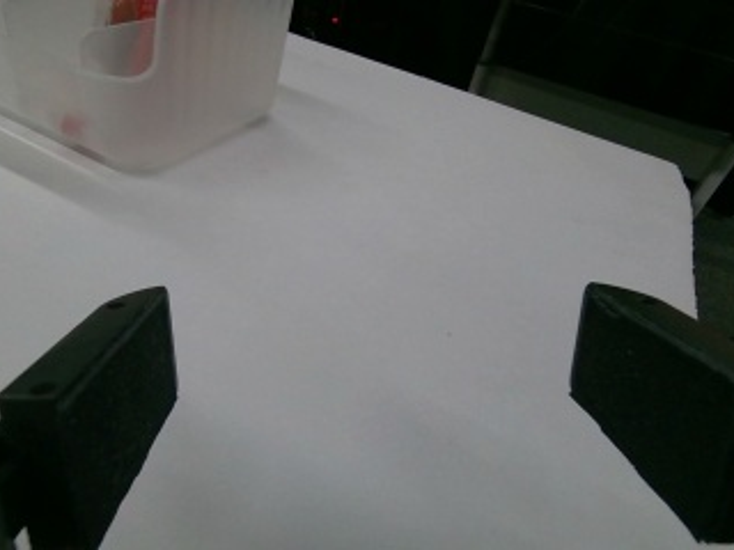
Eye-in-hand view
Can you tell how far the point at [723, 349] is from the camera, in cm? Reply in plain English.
From the lens, the point at [723, 349] is about 7 cm away.
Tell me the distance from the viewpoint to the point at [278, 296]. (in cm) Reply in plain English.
The distance from the camera to the point at [278, 296] is 21 cm.
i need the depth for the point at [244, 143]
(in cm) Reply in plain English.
The point at [244, 143] is at a depth of 30 cm.
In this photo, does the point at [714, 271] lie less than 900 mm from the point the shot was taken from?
No.
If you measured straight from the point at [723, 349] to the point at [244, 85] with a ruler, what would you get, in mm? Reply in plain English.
Between the point at [723, 349] and the point at [244, 85], the distance is 271 mm.
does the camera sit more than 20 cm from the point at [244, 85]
Yes.
